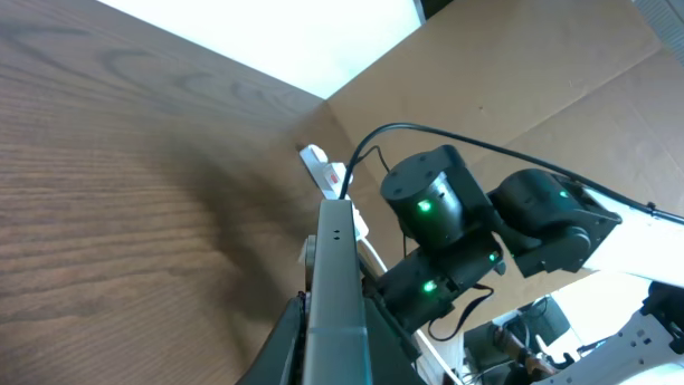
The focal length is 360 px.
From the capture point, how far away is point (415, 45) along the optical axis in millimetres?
1047

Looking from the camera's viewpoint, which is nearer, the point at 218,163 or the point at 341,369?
the point at 341,369

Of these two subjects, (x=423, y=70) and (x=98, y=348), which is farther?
(x=423, y=70)

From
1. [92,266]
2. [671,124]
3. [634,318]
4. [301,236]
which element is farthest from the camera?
[671,124]

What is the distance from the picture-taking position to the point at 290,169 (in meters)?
0.66

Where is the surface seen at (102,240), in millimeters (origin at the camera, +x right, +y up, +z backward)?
(-185, -37, -278)

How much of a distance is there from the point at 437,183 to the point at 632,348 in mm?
336

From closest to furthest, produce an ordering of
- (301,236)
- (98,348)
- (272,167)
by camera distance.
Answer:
(98,348), (301,236), (272,167)

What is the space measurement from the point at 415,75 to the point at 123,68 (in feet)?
2.68

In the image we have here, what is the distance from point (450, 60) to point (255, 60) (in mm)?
567

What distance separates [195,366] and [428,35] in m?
1.02

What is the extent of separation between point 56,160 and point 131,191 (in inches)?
2.40

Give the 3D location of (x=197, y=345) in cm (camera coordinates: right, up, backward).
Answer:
(-12.0, -12.7, -29.9)

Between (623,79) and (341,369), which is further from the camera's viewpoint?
(623,79)

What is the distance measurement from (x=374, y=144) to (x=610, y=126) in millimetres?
619

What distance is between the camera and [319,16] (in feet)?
2.39

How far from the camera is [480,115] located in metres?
1.01

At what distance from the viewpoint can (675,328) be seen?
37.0 centimetres

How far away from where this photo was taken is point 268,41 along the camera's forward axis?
71.7 cm

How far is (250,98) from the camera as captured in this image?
2.201 ft

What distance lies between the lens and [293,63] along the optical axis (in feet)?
2.77

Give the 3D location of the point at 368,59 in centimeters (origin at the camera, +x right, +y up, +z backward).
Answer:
(7.7, 39.1, -106.2)

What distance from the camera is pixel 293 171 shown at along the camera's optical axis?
0.66 metres
